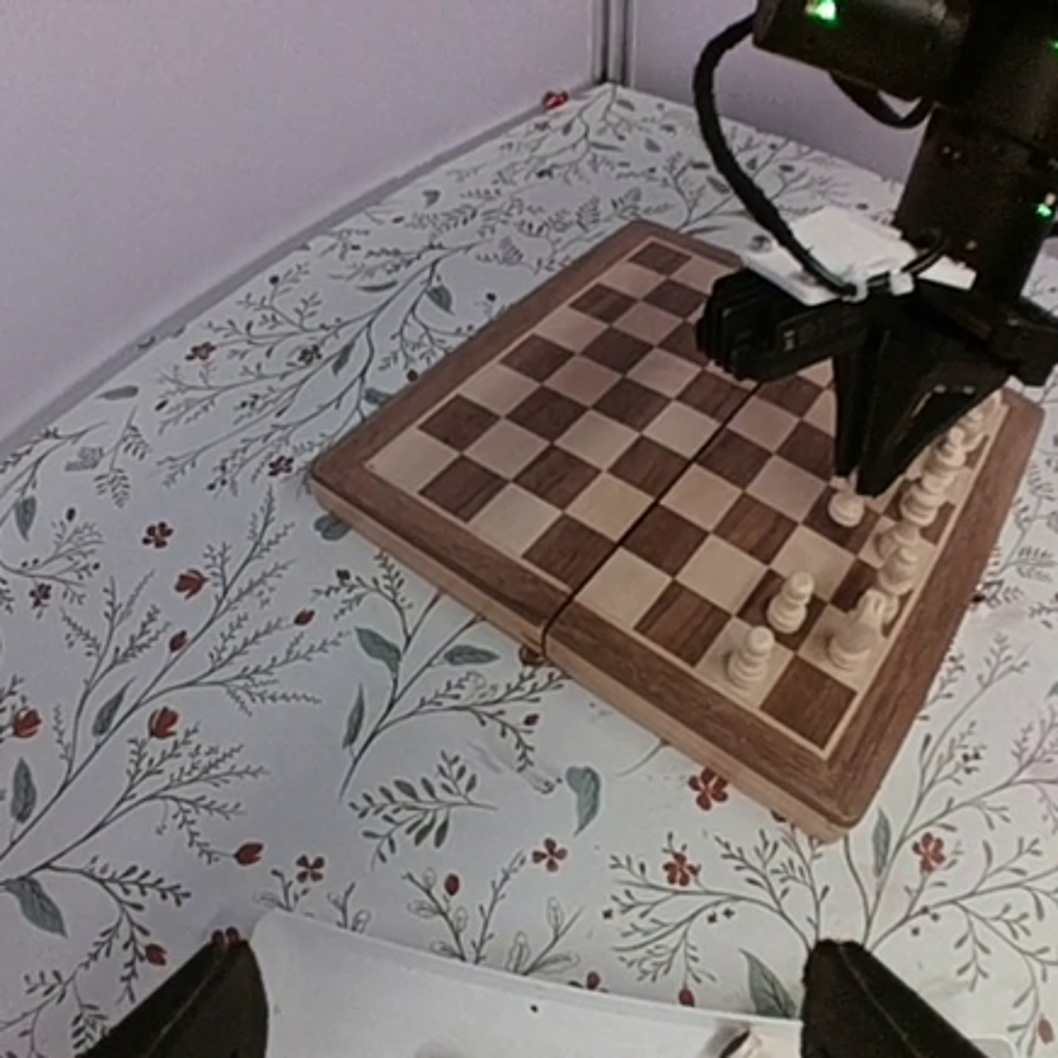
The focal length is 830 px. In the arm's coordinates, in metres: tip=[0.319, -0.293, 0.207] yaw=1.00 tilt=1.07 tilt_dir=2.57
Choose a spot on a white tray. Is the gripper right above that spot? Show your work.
White tray: at (345, 1022)
Where the gripper would land: (538, 1056)
Gap right in the picture ≈ -0.069 m
Gap up in the picture ≈ 0.009 m
Picture right, in the arm's axes = (cos(yaw), sin(yaw)) = (cos(1.00), sin(1.00)) = (0.540, 0.841)
Picture up, in the arm's axes = (-sin(yaw), cos(yaw)) = (-0.841, 0.540)
Move = gap right × picture right + gap up × picture up = -0.069 × (0.540, 0.841) + 0.009 × (-0.841, 0.540) = (-0.045, -0.053) m
Goal = tip + move = (0.319, -0.293) + (-0.045, -0.053) = (0.274, -0.346) m
Length of the move = √((-0.045)² + (-0.053)²) = 0.070 m
Lined up (within 0.02 m)? 0.070 ≥ 0.02, so no
